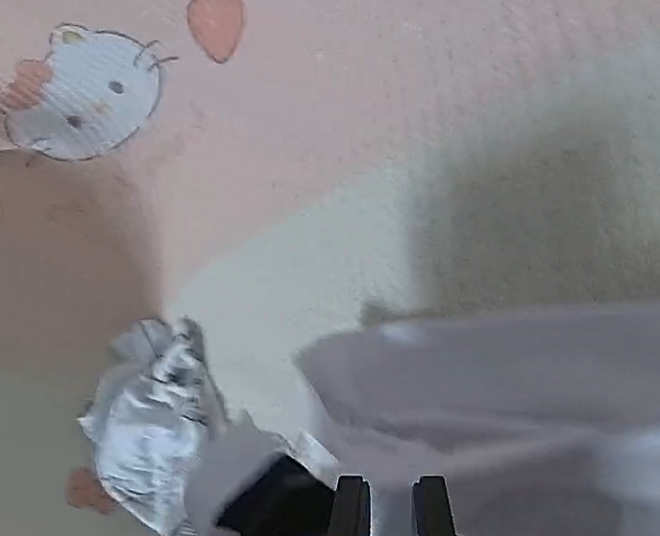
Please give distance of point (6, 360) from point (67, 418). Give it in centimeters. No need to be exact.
8 centimeters

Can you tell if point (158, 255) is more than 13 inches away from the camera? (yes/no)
yes

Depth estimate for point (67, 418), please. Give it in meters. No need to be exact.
0.51 meters

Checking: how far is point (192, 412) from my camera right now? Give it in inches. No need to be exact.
16 inches

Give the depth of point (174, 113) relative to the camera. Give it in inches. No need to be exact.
19 inches

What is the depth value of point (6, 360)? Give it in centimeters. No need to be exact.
50 centimeters

